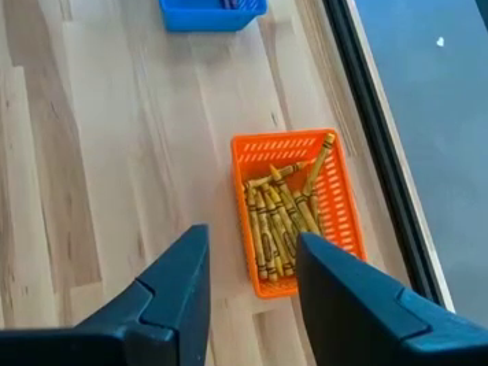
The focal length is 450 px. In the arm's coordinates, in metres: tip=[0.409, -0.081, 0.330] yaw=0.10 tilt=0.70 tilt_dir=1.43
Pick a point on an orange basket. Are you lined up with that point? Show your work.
Orange basket: pixel (261, 150)
Spot straight below the gripper: (159, 301)
Error right in the picture ≈ 0.091 m
Error up in the picture ≈ 0.145 m
Picture right, in the arm's axes = (cos(yaw), sin(yaw)) = (cos(0.10), sin(0.10)) = (0.995, 0.100)
Picture up, in the arm's axes = (-sin(yaw), cos(yaw)) = (-0.100, 0.995)
Move = error right × picture right + error up × picture up = 0.091 × (0.995, 0.100) + 0.145 × (-0.100, 0.995) = (0.076, 0.153) m
Target = tip + move = (0.409, -0.081) + (0.076, 0.153) = (0.485, 0.072) m
Distance to move = √(0.076² + 0.153²) = 0.171 m
Lined up (within 0.02 m)? 0.171 ≥ 0.02, so no
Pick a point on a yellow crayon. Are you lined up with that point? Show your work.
Yellow crayon: pixel (331, 136)
Spot straight below the gripper: (159, 301)
Error right in the picture ≈ 0.158 m
Error up in the picture ≈ 0.158 m
Picture right, in the arm's axes = (cos(yaw), sin(yaw)) = (cos(0.10), sin(0.10)) = (0.995, 0.100)
Picture up, in the arm's axes = (-sin(yaw), cos(yaw)) = (-0.100, 0.995)
Move = error right × picture right + error up × picture up = 0.158 × (0.995, 0.100) + 0.158 × (-0.100, 0.995) = (0.141, 0.173) m
Target = tip + move = (0.409, -0.081) + (0.141, 0.173) = (0.550, 0.092) m
Distance to move = √(0.141² + 0.173²) = 0.223 m
Lined up (within 0.02 m)? 0.223 ≥ 0.02, so no
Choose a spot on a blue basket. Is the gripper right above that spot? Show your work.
Blue basket: pixel (193, 13)
Spot straight below the gripper: (159, 301)
Error right in the picture ≈ 0.018 m
Error up in the picture ≈ 0.288 m
Picture right, in the arm's axes = (cos(yaw), sin(yaw)) = (cos(0.10), sin(0.10)) = (0.995, 0.100)
Picture up, in the arm's axes = (-sin(yaw), cos(yaw)) = (-0.100, 0.995)
Move = error right × picture right + error up × picture up = 0.018 × (0.995, 0.100) + 0.288 × (-0.100, 0.995) = (-0.011, 0.288) m
Target = tip + move = (0.409, -0.081) + (-0.011, 0.288) = (0.398, 0.207) m
Distance to move = √((-0.011)² + 0.288²) = 0.288 m
Lined up (within 0.02 m)? 0.288 ≥ 0.02, so no
